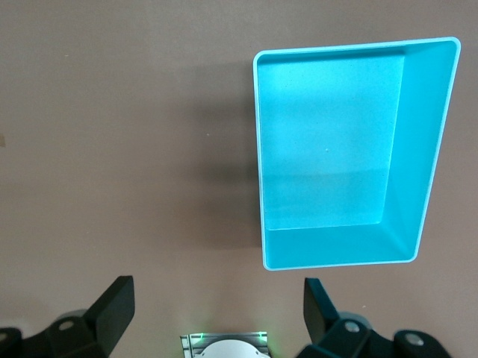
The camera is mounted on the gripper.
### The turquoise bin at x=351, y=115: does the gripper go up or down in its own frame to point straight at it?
up

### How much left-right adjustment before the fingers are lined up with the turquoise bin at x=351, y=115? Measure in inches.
7.5 in right

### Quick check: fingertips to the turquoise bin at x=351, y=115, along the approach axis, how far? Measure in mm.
310 mm

